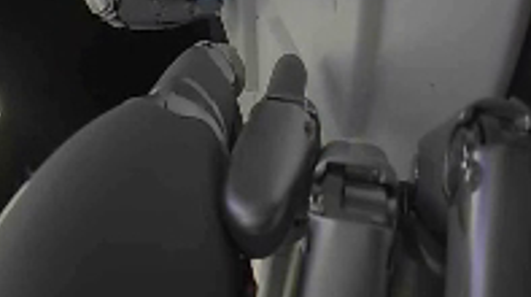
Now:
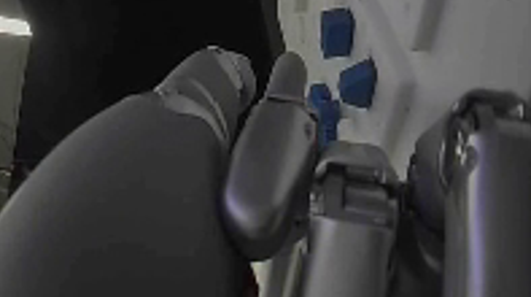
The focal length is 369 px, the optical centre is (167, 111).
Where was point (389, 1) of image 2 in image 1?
[322, 86]
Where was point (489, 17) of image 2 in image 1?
[413, 100]
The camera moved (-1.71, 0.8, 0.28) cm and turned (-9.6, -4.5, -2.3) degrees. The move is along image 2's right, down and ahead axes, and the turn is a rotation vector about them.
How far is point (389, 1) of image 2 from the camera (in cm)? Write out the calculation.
In image 1: (322, 86)
Lens distortion: too large to triangulate
Depth ~ 14.6 cm
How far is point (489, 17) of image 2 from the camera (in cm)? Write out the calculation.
In image 1: (413, 100)
Lens distortion: too large to triangulate
Depth ~ 8.6 cm
